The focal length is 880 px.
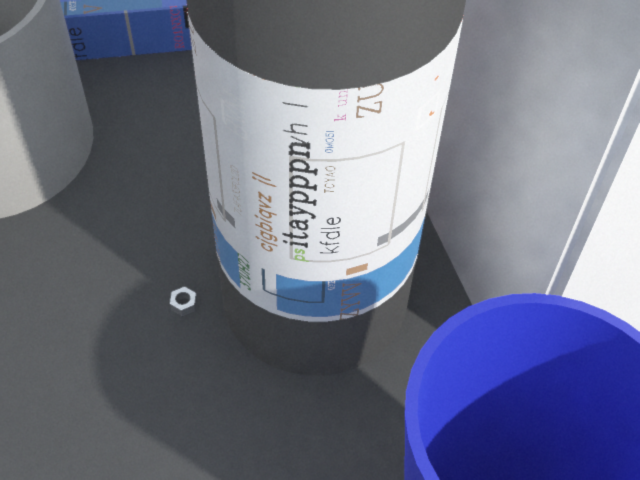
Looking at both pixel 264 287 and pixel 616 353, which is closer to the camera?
pixel 616 353

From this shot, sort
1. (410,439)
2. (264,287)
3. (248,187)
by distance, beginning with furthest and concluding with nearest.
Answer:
(264,287)
(248,187)
(410,439)

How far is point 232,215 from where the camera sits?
0.278 m

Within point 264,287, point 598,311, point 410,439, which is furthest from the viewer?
point 264,287

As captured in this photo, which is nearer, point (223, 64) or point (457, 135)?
point (223, 64)

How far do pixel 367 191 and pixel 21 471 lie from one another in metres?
0.165

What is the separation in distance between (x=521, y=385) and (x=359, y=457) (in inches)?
3.28

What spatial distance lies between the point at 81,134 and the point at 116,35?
0.068 metres

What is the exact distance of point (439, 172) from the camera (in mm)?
361

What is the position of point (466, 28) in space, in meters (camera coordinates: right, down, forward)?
(0.051, -0.073, 0.303)

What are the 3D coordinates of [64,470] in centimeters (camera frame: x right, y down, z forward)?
(-9.1, 8.2, 31.3)

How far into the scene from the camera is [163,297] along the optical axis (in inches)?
14.09

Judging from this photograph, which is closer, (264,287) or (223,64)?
(223,64)

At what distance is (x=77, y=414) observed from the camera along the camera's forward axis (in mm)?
326

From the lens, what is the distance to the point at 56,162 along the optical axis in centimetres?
37.8

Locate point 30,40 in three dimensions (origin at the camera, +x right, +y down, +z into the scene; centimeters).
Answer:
(-10.9, -7.5, 33.0)

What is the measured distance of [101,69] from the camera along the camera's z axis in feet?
1.435

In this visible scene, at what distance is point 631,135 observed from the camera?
227mm

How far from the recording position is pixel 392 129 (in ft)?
0.775

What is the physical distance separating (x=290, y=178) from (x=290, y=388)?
0.378 feet

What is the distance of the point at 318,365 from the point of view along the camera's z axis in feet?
1.089

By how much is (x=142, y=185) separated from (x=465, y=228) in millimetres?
146

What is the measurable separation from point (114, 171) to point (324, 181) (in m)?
0.179
